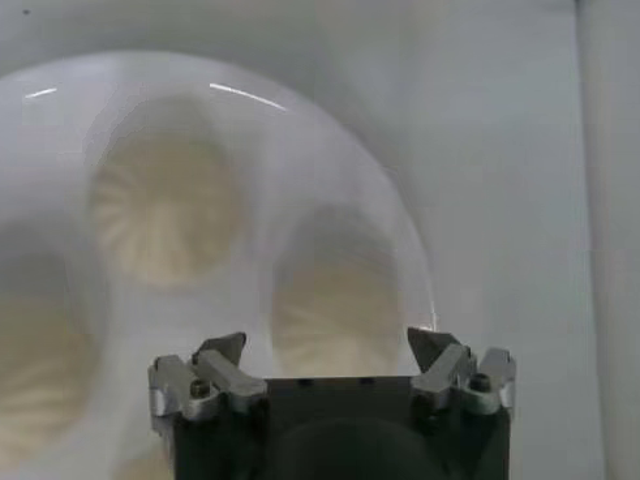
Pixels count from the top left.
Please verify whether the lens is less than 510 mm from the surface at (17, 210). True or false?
true
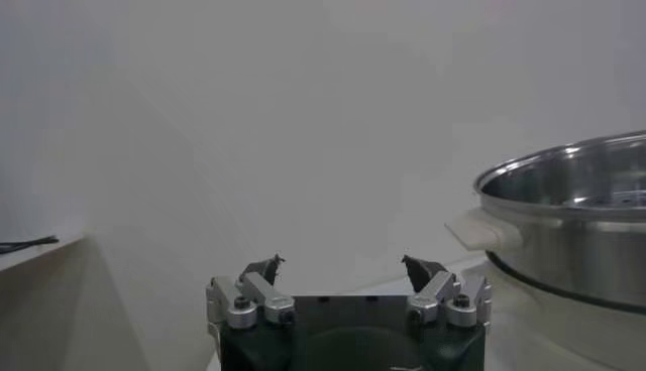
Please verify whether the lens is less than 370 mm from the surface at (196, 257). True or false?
false
